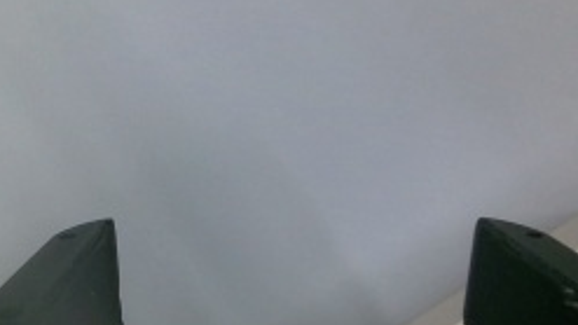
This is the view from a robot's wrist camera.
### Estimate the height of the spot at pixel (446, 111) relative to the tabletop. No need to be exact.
Its height is 0 inches.

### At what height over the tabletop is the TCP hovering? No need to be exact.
The drop is 5 inches.

